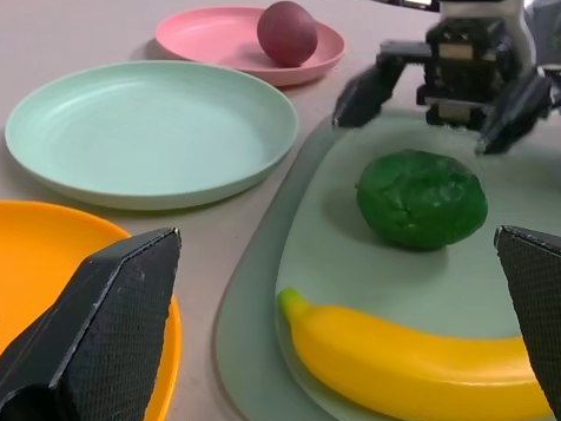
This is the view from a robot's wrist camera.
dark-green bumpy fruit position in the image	<421, 198>
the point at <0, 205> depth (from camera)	23.7 centimeters
